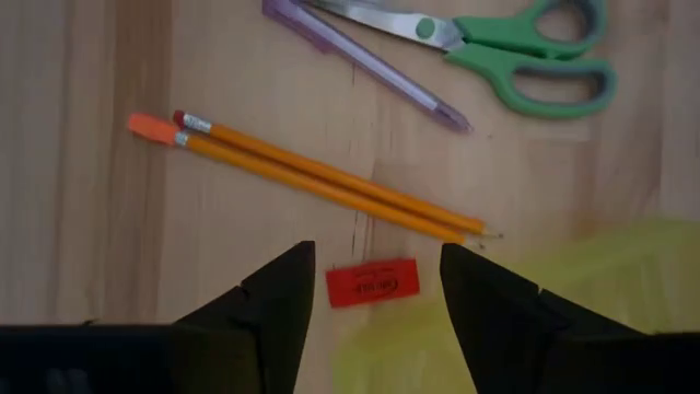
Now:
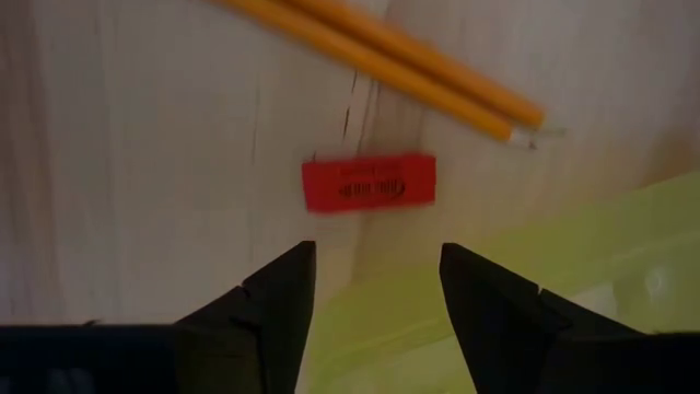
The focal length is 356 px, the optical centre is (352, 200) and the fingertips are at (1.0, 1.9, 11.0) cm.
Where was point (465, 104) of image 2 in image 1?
[430, 225]
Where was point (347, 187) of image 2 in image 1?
[358, 286]
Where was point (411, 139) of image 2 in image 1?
[398, 250]
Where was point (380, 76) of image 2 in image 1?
[371, 212]
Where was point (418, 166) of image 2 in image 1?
[404, 267]
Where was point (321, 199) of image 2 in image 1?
[340, 297]
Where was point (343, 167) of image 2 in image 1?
[354, 272]
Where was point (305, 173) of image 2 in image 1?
[328, 278]
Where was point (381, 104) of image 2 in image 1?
[375, 229]
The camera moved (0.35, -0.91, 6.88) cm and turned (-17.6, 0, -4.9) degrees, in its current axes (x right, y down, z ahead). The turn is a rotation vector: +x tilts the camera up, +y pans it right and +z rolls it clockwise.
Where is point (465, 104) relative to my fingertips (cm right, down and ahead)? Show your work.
Same point in image 1: (430, 225)
Lens distortion: small
With the camera's turn undone = (430, 225) rotated by (17.6, 0, 4.9) degrees = (434, 121)
Disparity in x = 434 − 465 = -31 px
Pixels from centre = 434 − 352 = 82 px
Depth = (focal length × move right − pixels from centre × move ahead) ÷ disparity = (356 × 0.35 − 82 × 6.88) ÷ (-31) = (124.6 − 564.16) ÷ (-31) = -439.56 ÷ (-31) = 14.2 cm
Right of the camera = (x − centre x) × depth ÷ focal length = (465 − 352) × 14.2 ÷ 356 = 4.5 cm
Down from the camera = (y − centre y) × depth ÷ focal length = (104 − 200) × 14.2 ÷ 356 = -3.8 cm
From the fingertips = (right, down, depth) − fingertips = (4.5, -3.8, 14.2) − (1.0, 1.9, 11.0) = (3.5, -5.7, 3.2) cm
Between the fingers? no
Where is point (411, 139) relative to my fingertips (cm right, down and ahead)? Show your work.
Same point in image 1: (398, 250)
Lens distortion: small
With the camera's turn undone = (398, 250) rotated by (17.6, 0, 4.9) degrees = (398, 144)
Disparity in x = 398 − 411 = -13 px
Pixels from centre = 398 − 352 = 46 px
Depth = (focal length × move right − pixels from centre × move ahead) ÷ disparity = (356 × 0.35 − 46 × 6.88) ÷ (-13) = (124.6 − 316.48) ÷ (-13) = -191.88 ÷ (-13) = 14.8 cm
Right of the camera = (x − centre x) × depth ÷ focal length = (411 − 352) × 14.8 ÷ 356 = 2.5 cm
Down from the camera = (y − centre y) × depth ÷ focal length = (139 − 200) × 14.8 ÷ 356 = -2.5 cm
From the fingertips = (right, down, depth) − fingertips = (2.5, -2.5, 14.8) − (1.0, 1.9, 11.0) = (1.5, -4.4, 3.8) cm
Between the fingers? no
